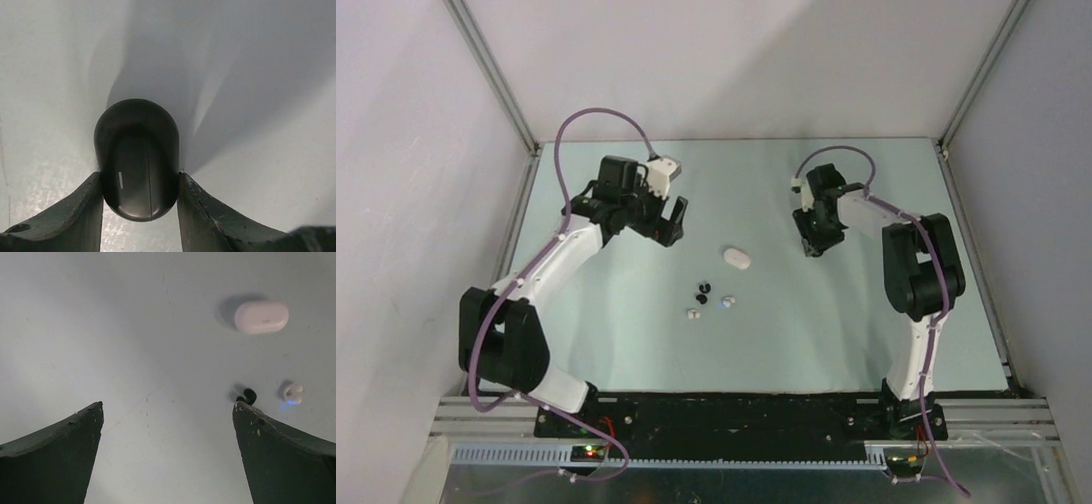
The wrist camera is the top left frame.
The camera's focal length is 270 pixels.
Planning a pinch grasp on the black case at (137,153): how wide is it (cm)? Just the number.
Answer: 3.8
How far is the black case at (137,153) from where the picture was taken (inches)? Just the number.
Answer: 4.6
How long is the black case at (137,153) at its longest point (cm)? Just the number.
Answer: 6.1
